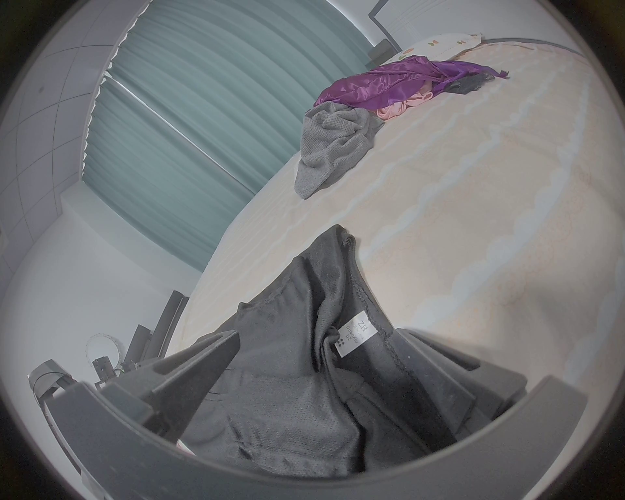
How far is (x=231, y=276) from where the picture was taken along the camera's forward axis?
1.342ft

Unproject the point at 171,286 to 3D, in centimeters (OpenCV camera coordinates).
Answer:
(-192.2, 48.7, 186.9)

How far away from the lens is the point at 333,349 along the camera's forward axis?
0.367 ft

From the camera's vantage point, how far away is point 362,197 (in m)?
0.196

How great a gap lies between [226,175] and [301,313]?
1.729 metres

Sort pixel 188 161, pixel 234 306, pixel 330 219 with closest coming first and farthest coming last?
pixel 330 219 → pixel 234 306 → pixel 188 161

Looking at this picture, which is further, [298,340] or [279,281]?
[279,281]

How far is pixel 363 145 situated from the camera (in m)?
0.255

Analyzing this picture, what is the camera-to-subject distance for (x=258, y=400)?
11.1 cm

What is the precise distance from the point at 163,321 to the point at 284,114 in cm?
264.5

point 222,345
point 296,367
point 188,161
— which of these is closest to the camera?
point 222,345

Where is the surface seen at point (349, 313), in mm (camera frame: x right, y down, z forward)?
(28, 47, 121)

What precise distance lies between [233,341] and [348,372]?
0.225 feet

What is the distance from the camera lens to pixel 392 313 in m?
0.102

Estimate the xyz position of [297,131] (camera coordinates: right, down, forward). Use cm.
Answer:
(-12.0, -99.8, 123.4)

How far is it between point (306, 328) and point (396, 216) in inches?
4.84

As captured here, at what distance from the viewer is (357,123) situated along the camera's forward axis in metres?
0.267

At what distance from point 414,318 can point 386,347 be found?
0.025m

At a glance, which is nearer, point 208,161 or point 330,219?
point 330,219

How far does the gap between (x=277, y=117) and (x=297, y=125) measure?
18.1cm

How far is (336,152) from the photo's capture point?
249mm

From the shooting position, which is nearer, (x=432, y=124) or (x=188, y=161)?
(x=432, y=124)

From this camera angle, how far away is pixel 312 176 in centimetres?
29.7
